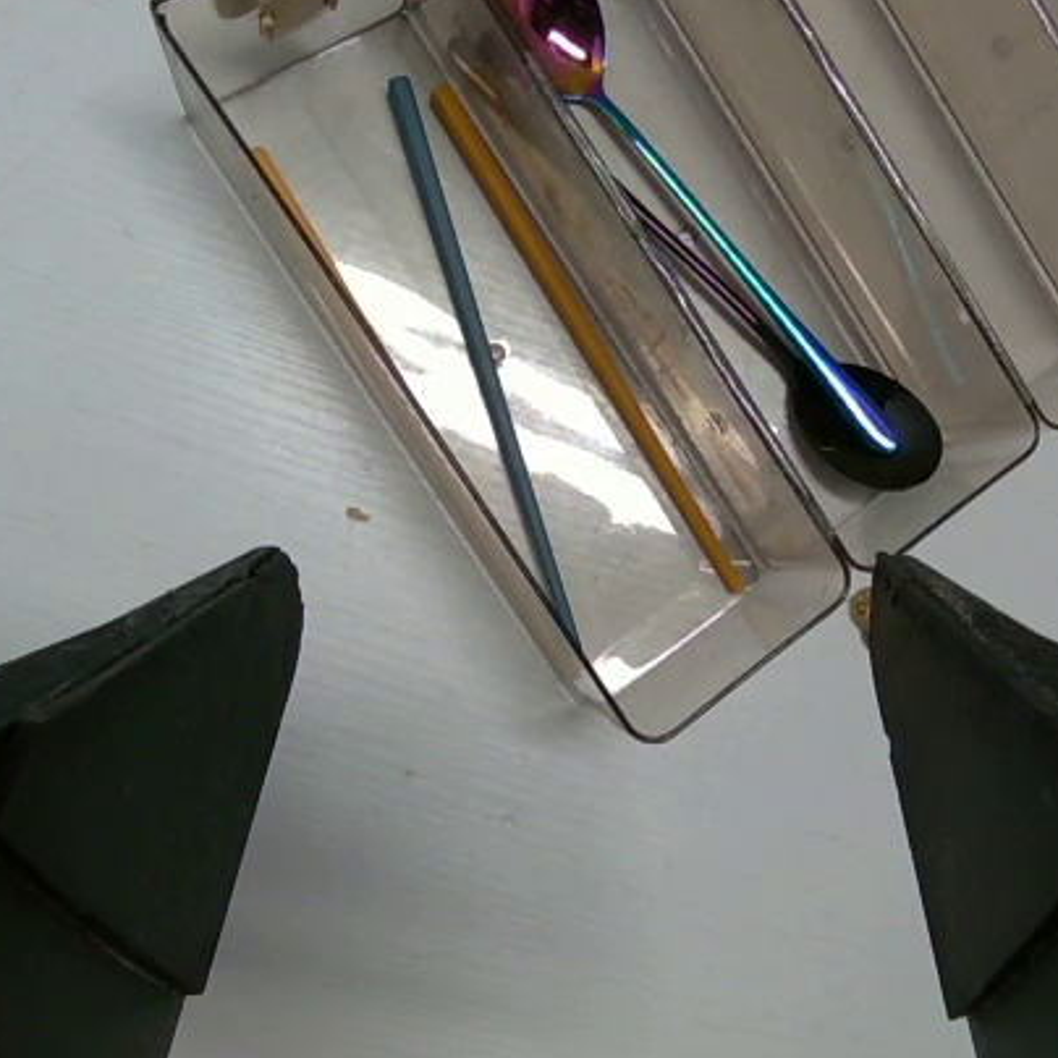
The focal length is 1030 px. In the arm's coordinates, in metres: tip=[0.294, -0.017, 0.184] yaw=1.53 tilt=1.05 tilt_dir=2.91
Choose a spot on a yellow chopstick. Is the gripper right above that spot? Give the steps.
Yellow chopstick: pixel (470, 142)
Going straight down, the gripper lands at: (424, 588)
Error right in the picture ≈ 0.009 m
Error up in the picture ≈ 0.140 m
Picture right, in the arm's axes = (cos(yaw), sin(yaw)) = (cos(1.53), sin(1.53)) = (0.041, 0.999)
Picture up, in the arm's axes = (-sin(yaw), cos(yaw)) = (-0.999, 0.041)
Move = error right × picture right + error up × picture up = 0.009 × (0.041, 0.999) + 0.140 × (-0.999, 0.041) = (-0.139, 0.015) m
Target = tip + move = (0.294, -0.017) + (-0.139, 0.015) = (0.155, -0.002) m
Length of the move = √((-0.139)² + 0.015²) = 0.140 m
Lined up (within 0.02 m)? 0.140 ≥ 0.02, so no
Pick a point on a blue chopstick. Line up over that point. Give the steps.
Blue chopstick: pixel (407, 111)
Going straight down, the gripper lands at: (424, 588)
Error right in the picture ≈ -0.011 m
Error up in the picture ≈ 0.149 m
Picture right, in the arm's axes = (cos(yaw), sin(yaw)) = (cos(1.53), sin(1.53)) = (0.041, 0.999)
Picture up, in the arm's axes = (-sin(yaw), cos(yaw)) = (-0.999, 0.041)
Move = error right × picture right + error up × picture up = -0.011 × (0.041, 0.999) + 0.149 × (-0.999, 0.041) = (-0.149, -0.005) m
Target = tip + move = (0.294, -0.017) + (-0.149, -0.005) = (0.145, -0.022) m
Length of the move = √((-0.149)² + (-0.005)²) = 0.149 m
Lined up before moving (within 0.02 m)? 0.149 ≥ 0.02, so no
